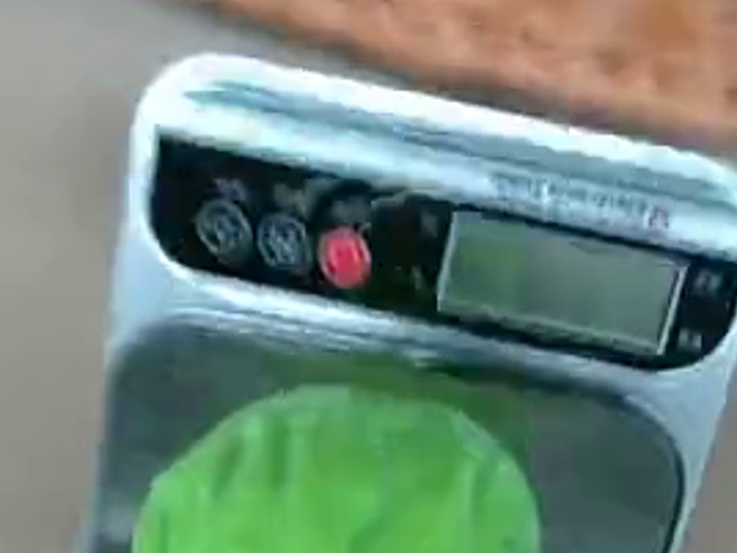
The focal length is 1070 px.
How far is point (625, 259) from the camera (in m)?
0.245
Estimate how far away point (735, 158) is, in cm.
25.6
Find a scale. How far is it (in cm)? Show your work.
Location: (328, 232)
Edges: (114, 301), (721, 405)
Size in the image = √((721 − 114)² + (405 − 301)²) = 616 px
Physical size ≈ 14.7 cm
Depth = focal length × physical size ÷ size in the image = 1070 × 14.7 ÷ 616 = 25.5 cm
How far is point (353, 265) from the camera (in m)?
0.249
